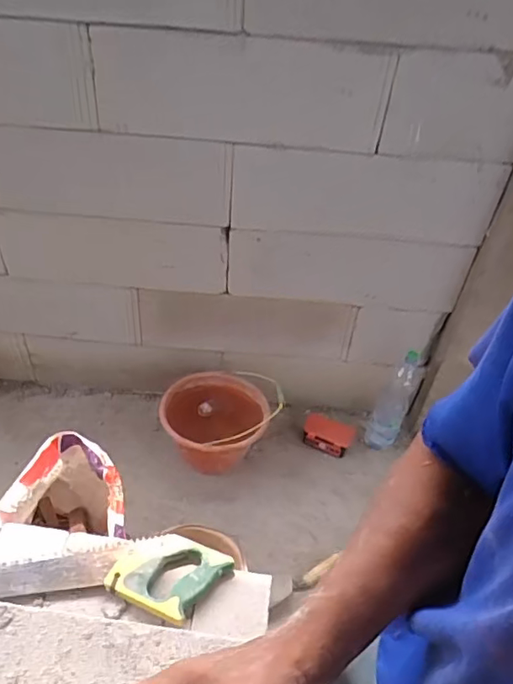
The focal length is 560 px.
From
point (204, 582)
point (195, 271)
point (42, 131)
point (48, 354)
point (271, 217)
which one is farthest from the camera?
point (48, 354)

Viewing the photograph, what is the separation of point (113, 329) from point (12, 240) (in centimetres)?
35.4

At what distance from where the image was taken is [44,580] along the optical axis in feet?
2.30

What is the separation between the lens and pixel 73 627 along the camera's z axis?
0.48 meters

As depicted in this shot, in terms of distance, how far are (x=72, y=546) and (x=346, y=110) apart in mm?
995

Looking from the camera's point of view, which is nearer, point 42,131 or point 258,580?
point 258,580

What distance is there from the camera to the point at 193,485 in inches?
60.96

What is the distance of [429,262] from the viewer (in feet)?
4.60

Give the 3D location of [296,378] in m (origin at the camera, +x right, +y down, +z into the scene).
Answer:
(0.119, 0.118, 1.736)

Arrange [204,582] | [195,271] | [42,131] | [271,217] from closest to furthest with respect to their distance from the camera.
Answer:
[204,582], [42,131], [271,217], [195,271]

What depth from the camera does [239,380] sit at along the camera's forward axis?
5.258ft

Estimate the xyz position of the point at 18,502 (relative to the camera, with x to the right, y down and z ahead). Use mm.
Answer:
(-435, 294, 969)

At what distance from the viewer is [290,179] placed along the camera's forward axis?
129.8cm

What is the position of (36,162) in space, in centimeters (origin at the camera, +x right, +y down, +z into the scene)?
(-48.7, -38.7, 126.5)

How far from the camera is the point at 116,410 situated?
1.73 metres

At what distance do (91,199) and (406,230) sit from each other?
722 mm

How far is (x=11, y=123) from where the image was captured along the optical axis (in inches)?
47.01

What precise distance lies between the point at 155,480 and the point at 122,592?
85.4 cm

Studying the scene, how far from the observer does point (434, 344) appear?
1603 millimetres

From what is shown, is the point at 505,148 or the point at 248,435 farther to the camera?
the point at 248,435

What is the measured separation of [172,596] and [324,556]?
2.632ft

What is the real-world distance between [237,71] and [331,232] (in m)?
0.40
